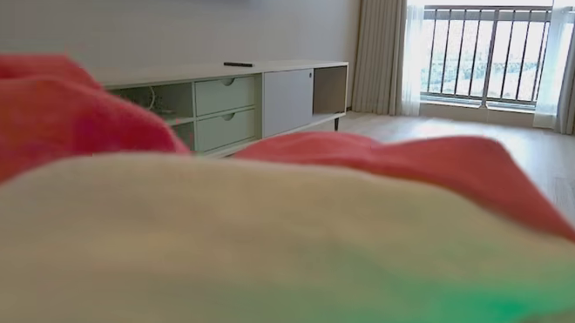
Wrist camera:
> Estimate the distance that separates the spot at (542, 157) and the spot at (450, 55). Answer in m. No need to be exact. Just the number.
1.3
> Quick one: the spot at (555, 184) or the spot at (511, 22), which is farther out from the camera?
spot at (511, 22)
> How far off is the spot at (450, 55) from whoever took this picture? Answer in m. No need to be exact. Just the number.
3.4
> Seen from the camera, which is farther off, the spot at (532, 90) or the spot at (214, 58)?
spot at (532, 90)
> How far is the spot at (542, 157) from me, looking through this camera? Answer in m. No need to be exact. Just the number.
2.4
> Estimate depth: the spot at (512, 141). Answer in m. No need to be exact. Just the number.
2.8
